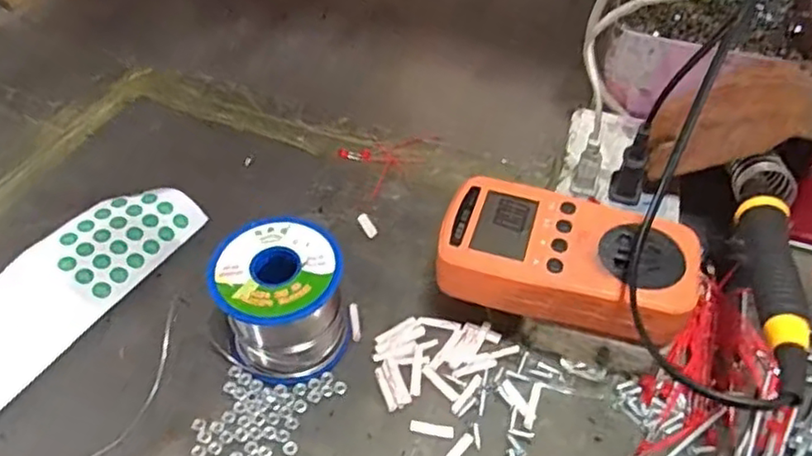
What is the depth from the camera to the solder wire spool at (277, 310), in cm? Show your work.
Edge pixels: (277, 216), (277, 383)
True size parallel to the image plane ≈ 8.9 cm
Size in pixels = 383 - 216 = 167 px
Focal length ≈ 640 px
Distance from the camera = focal length · true size / size in pixels = 640 · 8.9 / 167 = 34.1 cm
